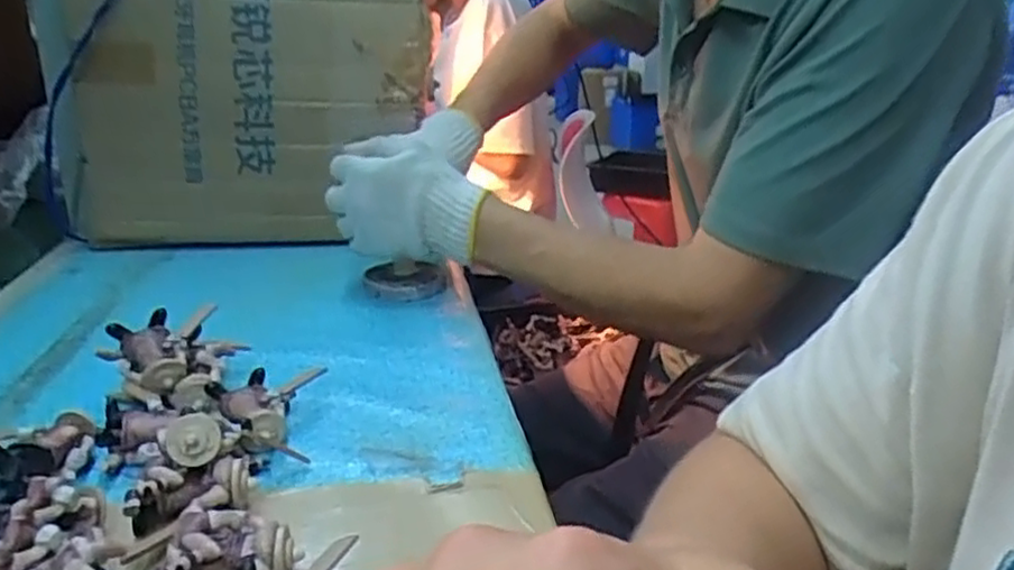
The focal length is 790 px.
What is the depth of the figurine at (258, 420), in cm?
49.3
